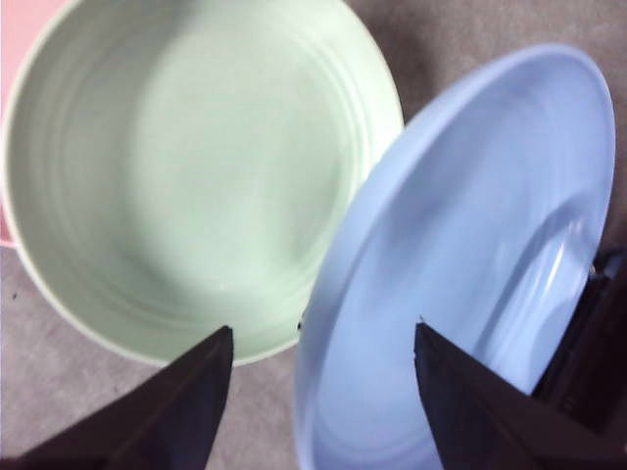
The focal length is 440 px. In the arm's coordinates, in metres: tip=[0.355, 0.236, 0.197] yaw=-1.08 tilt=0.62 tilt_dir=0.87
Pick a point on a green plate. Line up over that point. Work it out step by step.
Green plate: at (187, 166)
Spot straight below the gripper: (324, 339)
Gap right in the picture: about -0.091 m
Gap up in the picture: about 0.083 m
Picture right, in the arm's axes = (cos(yaw), sin(yaw)) = (cos(-1.08), sin(-1.08)) = (0.471, -0.882)
Picture up, in the arm's axes = (-sin(yaw), cos(yaw)) = (0.882, 0.471)
Move = gap right * picture right + gap up * picture up = -0.091 * (0.471, -0.882) + 0.083 * (0.882, 0.471) = (0.030, 0.119) m
Target = tip + move = (0.355, 0.236) + (0.030, 0.119) = (0.385, 0.355) m
Distance to move = sqrt(0.030^2 + 0.119^2) = 0.123 m
Lined up before the move (within 0.02 m)? 0.123 >= 0.02, so no
